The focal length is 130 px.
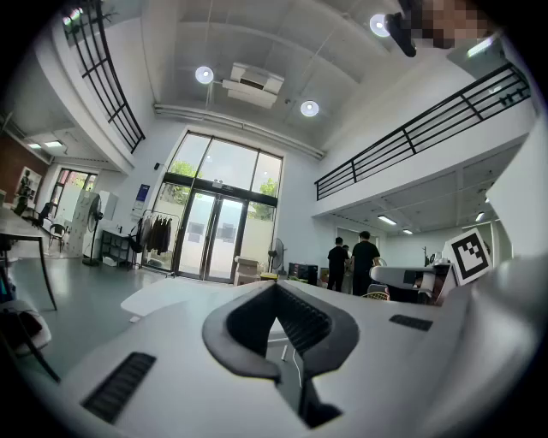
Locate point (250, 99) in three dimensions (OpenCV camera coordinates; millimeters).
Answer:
(-732, -3590, 3056)

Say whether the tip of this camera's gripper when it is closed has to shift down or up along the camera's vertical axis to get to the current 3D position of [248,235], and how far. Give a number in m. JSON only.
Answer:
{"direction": "down", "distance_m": 0.443}

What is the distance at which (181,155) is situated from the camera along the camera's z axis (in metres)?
3.342

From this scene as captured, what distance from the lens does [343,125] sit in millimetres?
3489

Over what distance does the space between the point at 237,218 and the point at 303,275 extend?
2339 mm

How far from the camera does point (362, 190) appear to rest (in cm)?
265.3

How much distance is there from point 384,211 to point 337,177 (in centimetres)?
191.4

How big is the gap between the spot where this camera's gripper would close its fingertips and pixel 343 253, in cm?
350.3

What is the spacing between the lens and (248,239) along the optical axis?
3627mm

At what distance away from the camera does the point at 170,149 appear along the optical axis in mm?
2937

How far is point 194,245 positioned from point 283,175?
3400 millimetres

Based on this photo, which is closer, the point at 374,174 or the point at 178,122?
the point at 374,174

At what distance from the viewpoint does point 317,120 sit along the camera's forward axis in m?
4.076

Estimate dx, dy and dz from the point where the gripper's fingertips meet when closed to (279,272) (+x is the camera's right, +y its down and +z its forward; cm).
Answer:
(12.0, 139.5, 320.0)

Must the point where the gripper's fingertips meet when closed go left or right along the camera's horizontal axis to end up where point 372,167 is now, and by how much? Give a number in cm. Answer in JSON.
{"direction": "right", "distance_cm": 239.0}

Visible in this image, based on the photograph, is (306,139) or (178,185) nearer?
(178,185)

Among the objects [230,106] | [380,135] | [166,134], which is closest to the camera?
[380,135]

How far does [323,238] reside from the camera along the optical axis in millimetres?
4180

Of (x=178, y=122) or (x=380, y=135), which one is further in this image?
(x=178, y=122)

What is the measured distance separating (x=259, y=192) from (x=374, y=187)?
3.140 m

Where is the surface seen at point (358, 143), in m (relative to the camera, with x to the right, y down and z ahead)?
(2.404, -2.171, 3.044)

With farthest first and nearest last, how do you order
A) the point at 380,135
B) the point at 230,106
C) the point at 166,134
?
the point at 230,106 > the point at 166,134 > the point at 380,135

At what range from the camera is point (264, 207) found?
400.9 cm

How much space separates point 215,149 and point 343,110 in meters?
4.727

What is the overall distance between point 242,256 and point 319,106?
557.9 cm

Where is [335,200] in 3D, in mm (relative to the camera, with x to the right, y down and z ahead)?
(1684, -499, 3402)

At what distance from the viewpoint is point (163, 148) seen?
285.0 cm
